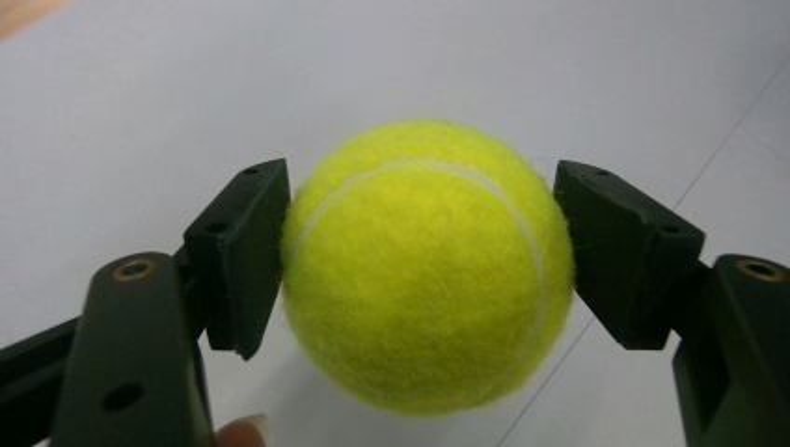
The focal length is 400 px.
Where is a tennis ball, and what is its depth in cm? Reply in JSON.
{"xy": [429, 256], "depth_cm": 8.1}
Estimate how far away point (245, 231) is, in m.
0.080
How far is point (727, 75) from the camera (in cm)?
24.2
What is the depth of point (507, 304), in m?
0.084
